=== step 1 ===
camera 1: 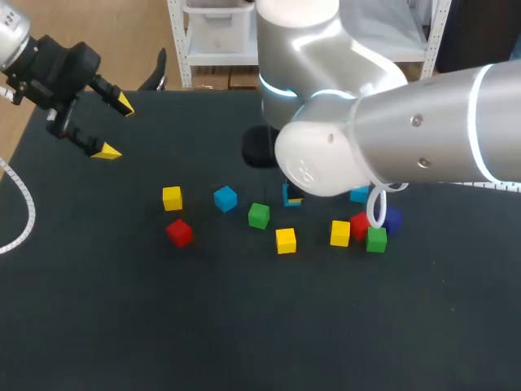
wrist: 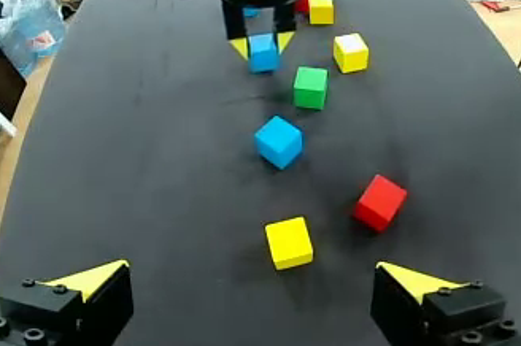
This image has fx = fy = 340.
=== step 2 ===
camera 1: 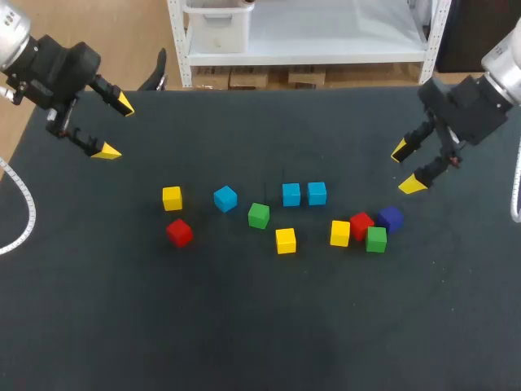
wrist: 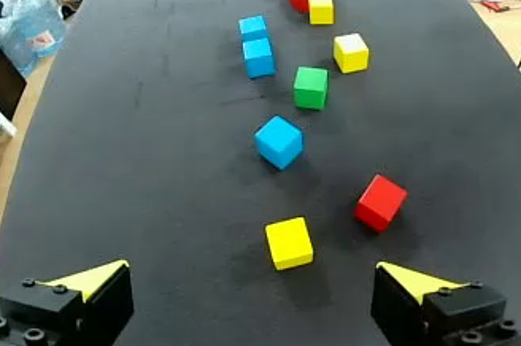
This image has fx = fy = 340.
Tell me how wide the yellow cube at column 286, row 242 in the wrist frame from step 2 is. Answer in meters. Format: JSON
{"result_m": 0.031}

